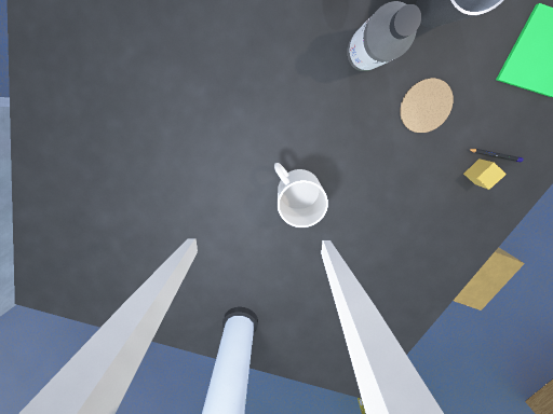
(1) How much lateral travel brings the tool tip in line with the coaster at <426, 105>? A rough figure will do. Reply in plain English.
Solution: Measured left/right from the fingertips, the coaster sits 28 centimetres to the right.
(2) What planar nudge makes the fingers point straight at the bottle? A rough figure will do. Reply in plain English.
Solution: In the plane normal to the approach direction, the tool must move to align with the bottle by 14 centimetres to the right and 16 centimetres up.
(3) Straight-line distance, gripper fingertips to the mug at <300, 197>? A rough figure will do. Reply in plain English.
Solution: The distance separating the mug at <300, 197> from the fingertips is 35 centimetres.
(4) Left or right of the gripper: the spot at <489, 0>? Reply in plain English.
Solution: Relative to my fingers, the spot at <489, 0> is on my right.
(5) Should the TCP slide left or right to align with the spot at <301, 4>? Reply in plain English.
Solution: To reach the spot at <301, 4>, the hand has to go right.
(6) Let me know the depth of the bottle. A rough figure will do. Reply in plain English.
Solution: The scene depth at the bottle is 30 centimetres.
